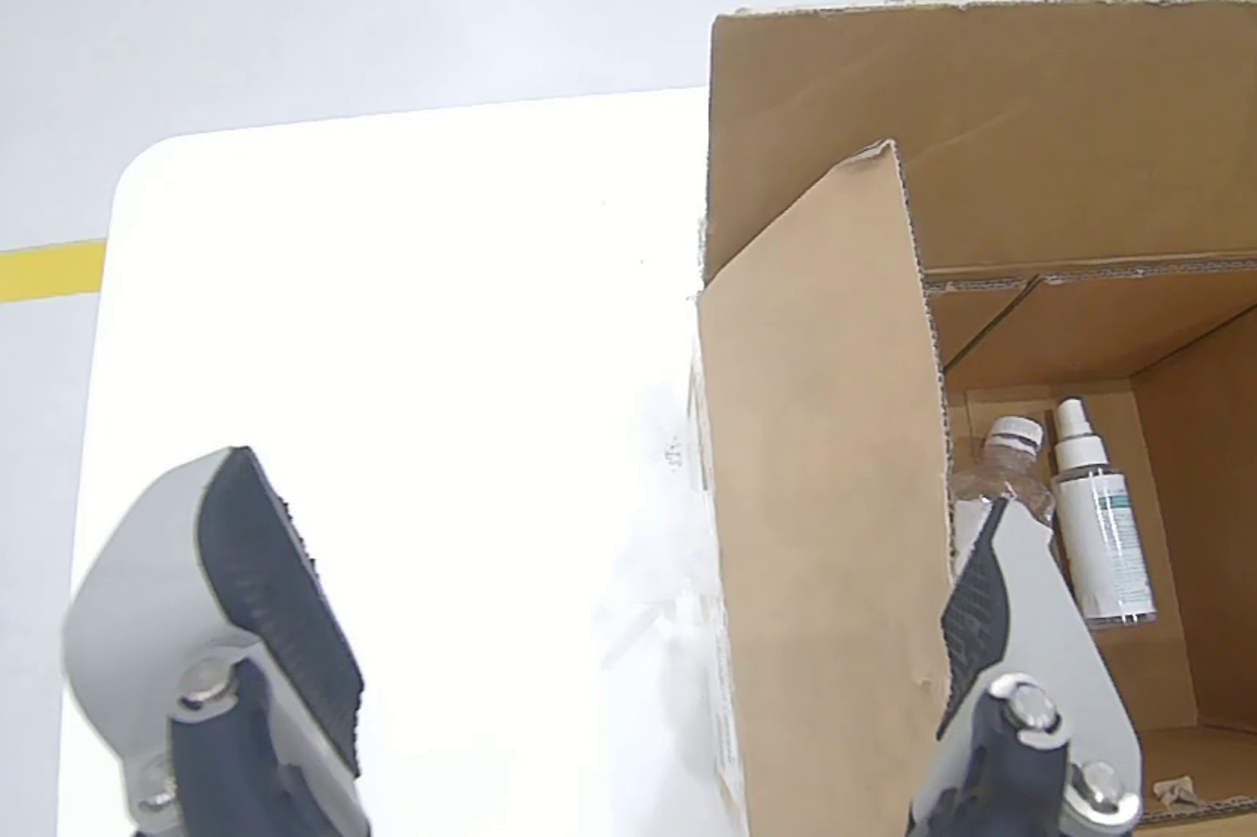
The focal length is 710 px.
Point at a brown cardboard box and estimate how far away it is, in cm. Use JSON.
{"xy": [1139, 188], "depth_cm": 27.6}
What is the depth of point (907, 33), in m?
0.22
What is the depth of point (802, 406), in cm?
24.2
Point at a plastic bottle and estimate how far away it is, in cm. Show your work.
Position in the image: (1093, 494)
Endpoints: (1068, 399), (1121, 624)
Apparent span = √((1121 - 1068)² + (624 - 399)²) = 231 px
Physical span ≈ 13.7 cm
Distance = focal length · physical span / apparent span = 710 · 13.7 / 231 = 42.1 cm
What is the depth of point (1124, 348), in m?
0.40
